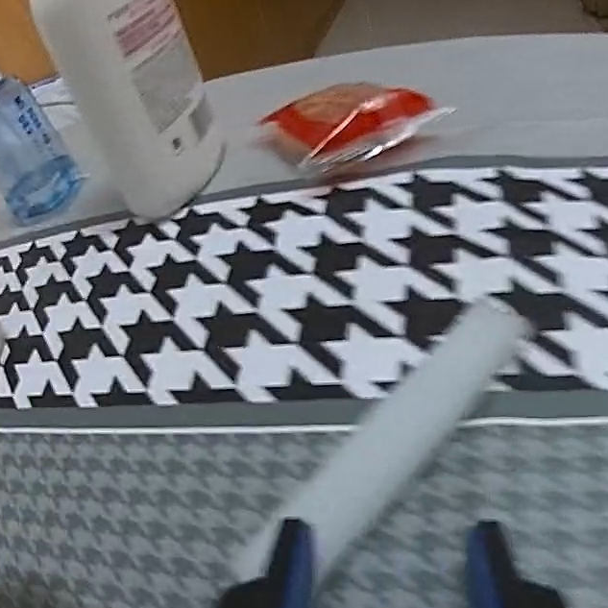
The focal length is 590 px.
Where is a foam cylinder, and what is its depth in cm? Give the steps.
Location: (413, 423)
Edge pixels: (354, 426), (415, 478)
Apparent size = √((415 - 354)² + (478 - 426)²) = 80 px
Physical size ≈ 2.1 cm
Depth = focal length × physical size / apparent size = 590 × 2.1 / 80 = 15.5 cm
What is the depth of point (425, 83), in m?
0.299
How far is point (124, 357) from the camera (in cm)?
20.9
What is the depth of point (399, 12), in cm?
247.2
